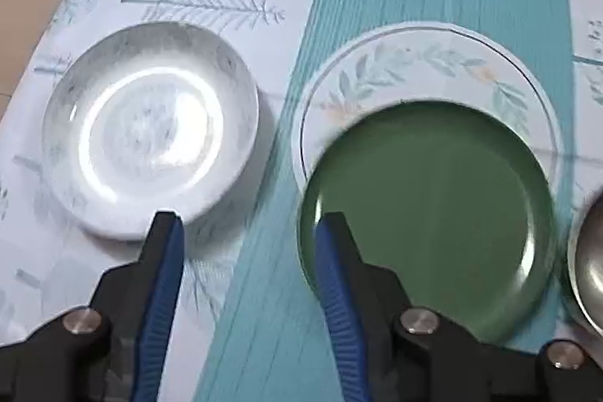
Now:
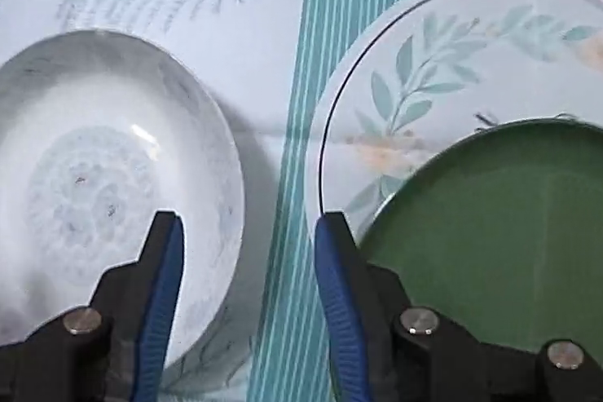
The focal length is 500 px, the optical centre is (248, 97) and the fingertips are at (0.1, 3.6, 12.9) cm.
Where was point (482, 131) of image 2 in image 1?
[399, 102]
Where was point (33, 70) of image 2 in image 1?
[129, 42]
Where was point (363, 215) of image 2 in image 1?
[323, 147]
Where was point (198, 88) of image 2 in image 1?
[241, 64]
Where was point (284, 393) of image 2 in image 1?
[265, 259]
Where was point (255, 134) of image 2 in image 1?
[266, 97]
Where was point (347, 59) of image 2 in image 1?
[327, 64]
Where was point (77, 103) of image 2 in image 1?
[153, 67]
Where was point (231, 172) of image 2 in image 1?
[250, 110]
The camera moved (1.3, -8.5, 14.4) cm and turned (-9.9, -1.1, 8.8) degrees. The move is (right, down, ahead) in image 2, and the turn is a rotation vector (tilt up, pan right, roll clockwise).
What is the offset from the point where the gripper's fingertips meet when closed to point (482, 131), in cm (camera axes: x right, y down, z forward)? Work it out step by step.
Match in image 1: (399, 102)
Lens distortion: large, but it mostly cancels out here
Corrected for the turn = (399, 102) rotated by (9.9, 1.1, -8.8) degrees = (404, -10)
Disparity in y = -10 − 131 = -141 px
Pixels from centre = -10 − 97 = -107 px
Depth = (focal length × move down − pixels from centre × move ahead) / disparity = (500 × (-8.5) − (-107) × 14.4) / (-141) = (-4250 − (-1540.8)) / (-141) = -2709.2 / (-141) = 19.2 cm
Right of the camera ≈ 9.8 cm
Down from the camera ≈ 1.4 cm
From the fingertips = (right, down, depth) − fingertips = (9.8, 1.4, 19.2) − (0.1, 3.6, 12.9) = (9.7, -2.2, 6.3) cm
Between the fingers? no
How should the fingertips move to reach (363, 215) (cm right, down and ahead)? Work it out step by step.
Match in image 1: (323, 147)
Lens distortion: small
Corrected for the turn = (323, 147) rotated by (9.9, 1.1, -8.8) degrees = (333, 48)
Disparity in y = 48 − 215 = -167 px
Pixels from centre = 48 − 97 = -49 px
Depth = (focal length × move down − pixels from centre × move ahead) / disparity = (500 × (-8.5) − (-49) × 14.4) / (-167) = (-4250 − (-705.6)) / (-167) = -3544.4 / (-167) = 21.2 cm
Right of the camera ≈ 5.1 cm
Down from the camera ≈ 5.2 cm
From the fingertips = (right, down, depth) − fingertips = (5.1, 5.2, 21.2) − (0.1, 3.6, 12.9) = (5.0, 1.6, 8.3) cm
Between the fingers? no
